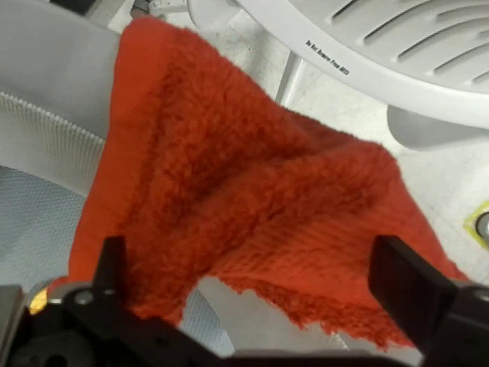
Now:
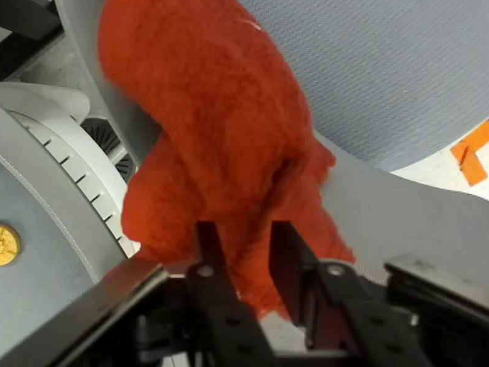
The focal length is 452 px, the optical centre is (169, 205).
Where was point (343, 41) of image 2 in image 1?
out of view
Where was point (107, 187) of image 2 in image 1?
hidden
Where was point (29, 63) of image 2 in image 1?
hidden
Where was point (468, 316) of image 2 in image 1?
on the gripper
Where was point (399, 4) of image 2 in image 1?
out of view
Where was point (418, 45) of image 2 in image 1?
out of view
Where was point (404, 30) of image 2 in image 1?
out of view
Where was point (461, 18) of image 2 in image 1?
out of view
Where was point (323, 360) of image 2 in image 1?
on the gripper
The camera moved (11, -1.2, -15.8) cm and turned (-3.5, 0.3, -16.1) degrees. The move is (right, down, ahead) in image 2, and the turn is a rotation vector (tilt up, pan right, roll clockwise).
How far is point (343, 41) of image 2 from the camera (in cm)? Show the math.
Match in image 1: out of view, so can't triangulate
Estimated depth ≈ 59.1 cm
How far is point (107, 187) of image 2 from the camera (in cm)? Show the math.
Match in image 1: hidden, so can't triangulate
Estimated depth ≈ 72.7 cm
